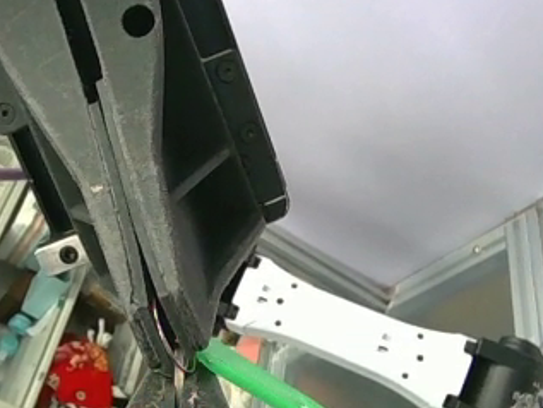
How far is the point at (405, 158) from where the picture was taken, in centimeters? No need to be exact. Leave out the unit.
78
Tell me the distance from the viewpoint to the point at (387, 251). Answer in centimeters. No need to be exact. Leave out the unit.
90
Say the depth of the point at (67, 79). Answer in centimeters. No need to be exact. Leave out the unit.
16
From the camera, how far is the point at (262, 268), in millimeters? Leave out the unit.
565
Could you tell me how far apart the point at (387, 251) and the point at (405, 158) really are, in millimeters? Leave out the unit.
165
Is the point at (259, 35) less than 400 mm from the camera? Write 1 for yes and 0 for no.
0
